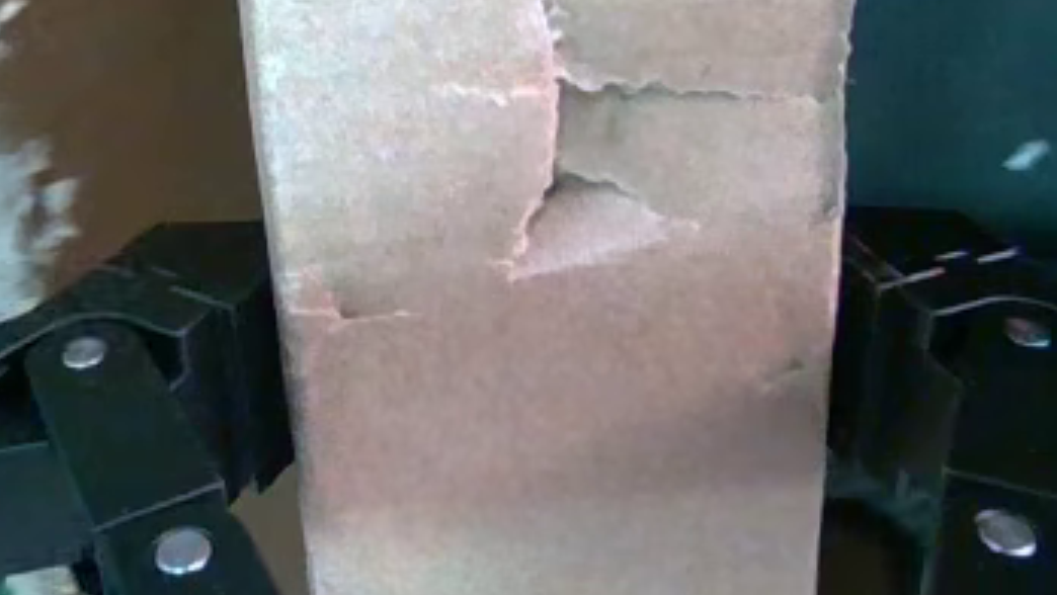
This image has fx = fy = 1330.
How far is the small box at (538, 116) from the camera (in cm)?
12.4
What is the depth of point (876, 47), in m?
0.39
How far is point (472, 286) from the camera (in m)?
0.13
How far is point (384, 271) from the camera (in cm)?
13.1
